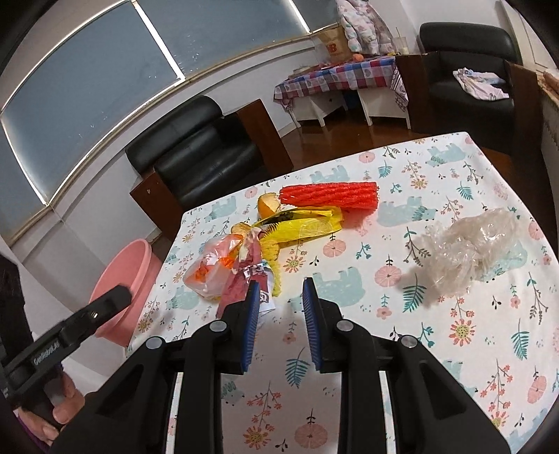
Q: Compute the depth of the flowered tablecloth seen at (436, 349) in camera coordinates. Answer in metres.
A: Along the camera's viewing axis, the flowered tablecloth seen at (436, 349) is 0.098 m out.
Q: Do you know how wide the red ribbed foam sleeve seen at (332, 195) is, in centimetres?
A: The breadth of the red ribbed foam sleeve seen at (332, 195) is about 2.1 cm.
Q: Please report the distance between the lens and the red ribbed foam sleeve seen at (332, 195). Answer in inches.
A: The estimated depth of the red ribbed foam sleeve seen at (332, 195) from the camera is 7.3 in.
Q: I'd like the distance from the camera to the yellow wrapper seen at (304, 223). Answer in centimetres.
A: Seen from the camera, the yellow wrapper seen at (304, 223) lies at a depth of 20.8 cm.
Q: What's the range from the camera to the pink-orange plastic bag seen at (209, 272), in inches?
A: The estimated depth of the pink-orange plastic bag seen at (209, 272) from the camera is 7.0 in.
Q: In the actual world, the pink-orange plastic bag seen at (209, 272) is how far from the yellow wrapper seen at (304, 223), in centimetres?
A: A straight line from the pink-orange plastic bag seen at (209, 272) to the yellow wrapper seen at (304, 223) would be 9.9 cm long.
